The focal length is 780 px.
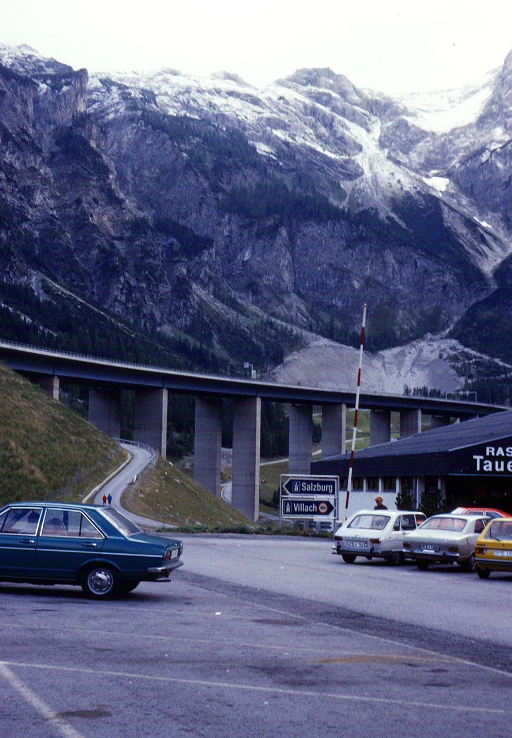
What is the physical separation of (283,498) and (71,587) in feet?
74.6

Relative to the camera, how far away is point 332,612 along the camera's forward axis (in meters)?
13.3

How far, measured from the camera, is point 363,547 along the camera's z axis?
23.5 metres

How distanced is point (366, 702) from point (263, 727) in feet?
4.57

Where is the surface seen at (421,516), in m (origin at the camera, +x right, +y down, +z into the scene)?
(5.66, 5.06, 26.32)

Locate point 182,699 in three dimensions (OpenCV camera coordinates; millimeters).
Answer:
(-684, 3082, 7172)

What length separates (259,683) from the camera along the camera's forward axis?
7.93 meters

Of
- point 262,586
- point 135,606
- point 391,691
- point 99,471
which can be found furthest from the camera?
point 99,471

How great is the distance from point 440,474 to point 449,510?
221 centimetres

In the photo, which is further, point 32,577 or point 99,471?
point 99,471

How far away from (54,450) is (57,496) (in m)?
13.1

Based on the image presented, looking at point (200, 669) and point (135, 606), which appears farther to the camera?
point (135, 606)

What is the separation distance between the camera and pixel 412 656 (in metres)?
9.59

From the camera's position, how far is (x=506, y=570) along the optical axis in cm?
1987

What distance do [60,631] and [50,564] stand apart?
3.42 meters

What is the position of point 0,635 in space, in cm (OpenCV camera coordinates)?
(-331, 346, 1001)

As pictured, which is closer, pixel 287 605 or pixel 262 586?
pixel 287 605

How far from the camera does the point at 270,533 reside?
4101cm

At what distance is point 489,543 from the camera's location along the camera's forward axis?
1992cm

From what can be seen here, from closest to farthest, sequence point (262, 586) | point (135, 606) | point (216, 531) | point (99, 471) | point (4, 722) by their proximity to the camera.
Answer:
point (4, 722), point (135, 606), point (262, 586), point (216, 531), point (99, 471)

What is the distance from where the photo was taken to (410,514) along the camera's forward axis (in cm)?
2518

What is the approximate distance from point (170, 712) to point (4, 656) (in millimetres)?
2983
